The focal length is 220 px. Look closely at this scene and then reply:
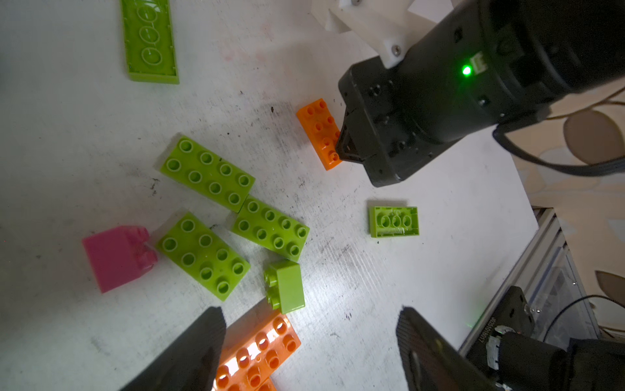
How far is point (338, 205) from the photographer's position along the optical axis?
0.227 metres

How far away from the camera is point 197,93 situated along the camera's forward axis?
18.3 centimetres

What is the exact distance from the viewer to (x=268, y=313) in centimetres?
18.7

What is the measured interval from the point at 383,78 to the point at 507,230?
372 mm

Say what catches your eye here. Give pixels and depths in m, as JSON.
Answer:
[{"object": "upturned green brick", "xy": [394, 222], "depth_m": 0.246}, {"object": "pink brick", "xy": [118, 257], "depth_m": 0.127}, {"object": "small green brick", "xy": [285, 285], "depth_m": 0.165}]

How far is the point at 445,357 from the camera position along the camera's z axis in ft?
0.216

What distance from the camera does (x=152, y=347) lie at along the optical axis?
0.152m

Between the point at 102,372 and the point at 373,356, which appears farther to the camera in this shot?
the point at 373,356

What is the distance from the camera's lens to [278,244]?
0.608 feet

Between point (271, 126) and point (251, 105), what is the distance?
2.5 cm

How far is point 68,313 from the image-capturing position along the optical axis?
0.137m

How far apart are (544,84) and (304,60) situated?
0.196 metres

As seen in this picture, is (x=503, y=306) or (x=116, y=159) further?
(x=503, y=306)

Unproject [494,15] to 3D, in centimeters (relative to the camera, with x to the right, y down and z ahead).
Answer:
(7.5, -6.9, 8.9)

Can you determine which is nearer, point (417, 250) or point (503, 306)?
point (417, 250)

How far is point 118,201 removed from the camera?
0.504 ft

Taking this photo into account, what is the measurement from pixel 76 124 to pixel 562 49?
0.263m

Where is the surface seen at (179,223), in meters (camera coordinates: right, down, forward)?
(-0.095, 0.019, 0.158)
